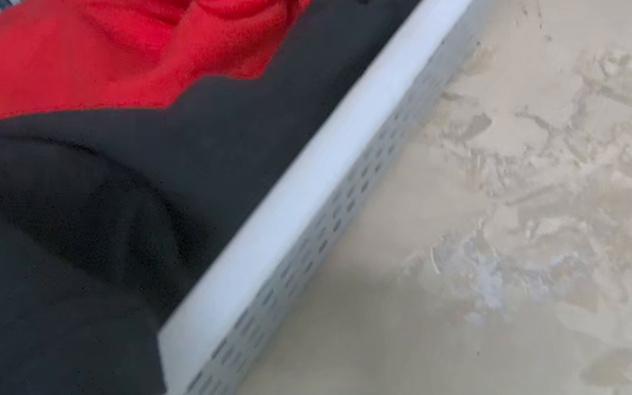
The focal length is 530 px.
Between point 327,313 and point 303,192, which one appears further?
point 327,313

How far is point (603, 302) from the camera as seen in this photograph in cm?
20.2

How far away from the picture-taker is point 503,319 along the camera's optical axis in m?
0.21

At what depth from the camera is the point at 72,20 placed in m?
0.25

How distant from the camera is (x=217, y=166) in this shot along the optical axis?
0.15m

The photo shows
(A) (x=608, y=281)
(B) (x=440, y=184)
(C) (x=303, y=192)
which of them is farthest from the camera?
(B) (x=440, y=184)

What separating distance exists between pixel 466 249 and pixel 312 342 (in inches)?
3.03

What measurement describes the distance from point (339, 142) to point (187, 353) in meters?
0.06

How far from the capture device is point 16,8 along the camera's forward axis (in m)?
0.27

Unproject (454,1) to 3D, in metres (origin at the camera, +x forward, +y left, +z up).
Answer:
(0.159, -0.044, 0.058)

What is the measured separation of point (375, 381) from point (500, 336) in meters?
0.05

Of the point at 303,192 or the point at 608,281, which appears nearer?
the point at 303,192

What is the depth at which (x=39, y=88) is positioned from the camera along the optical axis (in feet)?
0.81

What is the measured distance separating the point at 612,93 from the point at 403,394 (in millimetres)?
174

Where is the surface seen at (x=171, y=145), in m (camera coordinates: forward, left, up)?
(0.152, 0.039, 0.014)

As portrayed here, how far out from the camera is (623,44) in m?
0.26

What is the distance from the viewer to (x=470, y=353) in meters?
0.21

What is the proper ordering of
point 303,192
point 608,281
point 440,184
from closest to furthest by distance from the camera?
point 303,192 < point 608,281 < point 440,184

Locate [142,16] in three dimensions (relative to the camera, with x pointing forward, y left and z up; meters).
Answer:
(0.243, 0.075, 0.076)

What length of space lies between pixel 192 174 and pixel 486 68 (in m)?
0.19

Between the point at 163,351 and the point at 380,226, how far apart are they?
139mm

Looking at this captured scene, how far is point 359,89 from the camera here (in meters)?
0.15
